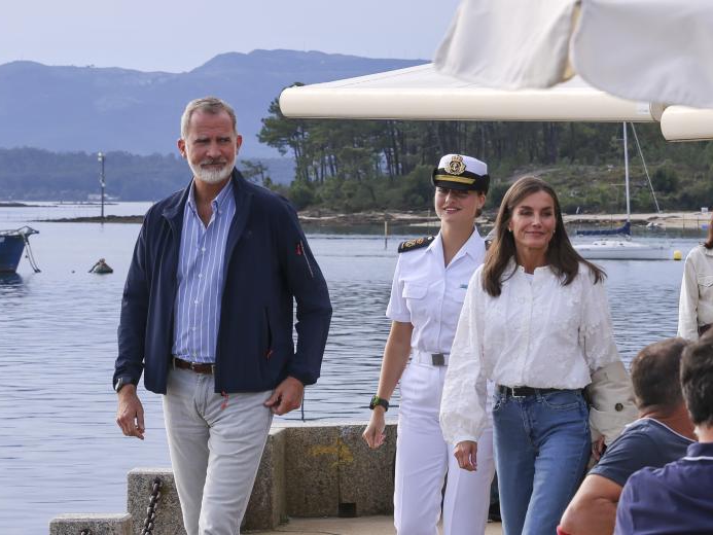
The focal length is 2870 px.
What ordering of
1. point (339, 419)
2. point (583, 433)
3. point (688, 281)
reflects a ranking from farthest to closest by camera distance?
point (339, 419) > point (688, 281) > point (583, 433)

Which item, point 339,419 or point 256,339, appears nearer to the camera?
point 256,339

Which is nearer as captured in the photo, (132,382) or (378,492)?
(132,382)

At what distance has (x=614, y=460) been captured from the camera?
22.6 ft

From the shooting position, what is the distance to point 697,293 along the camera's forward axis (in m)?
12.9

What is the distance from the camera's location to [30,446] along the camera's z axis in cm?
4042

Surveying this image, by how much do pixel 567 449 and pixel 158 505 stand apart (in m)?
4.40

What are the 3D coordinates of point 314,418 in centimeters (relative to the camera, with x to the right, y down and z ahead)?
(-65, 233, 4432)

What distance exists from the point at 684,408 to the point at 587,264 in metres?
2.39

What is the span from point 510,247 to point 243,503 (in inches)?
47.8

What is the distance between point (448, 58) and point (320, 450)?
790 centimetres

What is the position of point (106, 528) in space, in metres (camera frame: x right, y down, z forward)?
(-0.96, 1.00, 10.96)

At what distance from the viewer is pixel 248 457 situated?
9340 mm

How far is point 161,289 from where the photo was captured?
31.3 feet

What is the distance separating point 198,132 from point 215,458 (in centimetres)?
109

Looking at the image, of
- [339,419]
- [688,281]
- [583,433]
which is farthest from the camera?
[339,419]

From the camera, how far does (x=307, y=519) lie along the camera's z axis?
14.1m

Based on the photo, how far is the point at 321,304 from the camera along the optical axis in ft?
32.0

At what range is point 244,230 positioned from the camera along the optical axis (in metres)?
9.53

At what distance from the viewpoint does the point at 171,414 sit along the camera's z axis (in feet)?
31.5

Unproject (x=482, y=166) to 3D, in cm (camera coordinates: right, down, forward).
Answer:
(47, -38, 1071)

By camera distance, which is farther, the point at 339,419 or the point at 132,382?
the point at 339,419

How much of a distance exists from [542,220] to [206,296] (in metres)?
1.13
